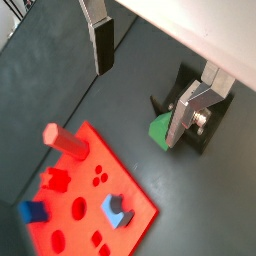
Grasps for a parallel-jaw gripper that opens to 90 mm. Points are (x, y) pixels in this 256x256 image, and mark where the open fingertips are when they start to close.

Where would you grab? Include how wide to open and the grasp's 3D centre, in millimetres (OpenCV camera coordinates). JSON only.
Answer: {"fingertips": [[53, 197], [60, 163]], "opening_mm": 56, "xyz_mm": [-151, 86, 348]}

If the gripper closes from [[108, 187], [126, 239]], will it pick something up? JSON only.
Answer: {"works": true}

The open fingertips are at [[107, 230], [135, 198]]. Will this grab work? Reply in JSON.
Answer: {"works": true}

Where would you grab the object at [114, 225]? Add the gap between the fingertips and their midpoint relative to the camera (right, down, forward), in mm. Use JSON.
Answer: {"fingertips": [[107, 227], [128, 196]], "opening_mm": 57, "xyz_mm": [-12, 114, 284]}

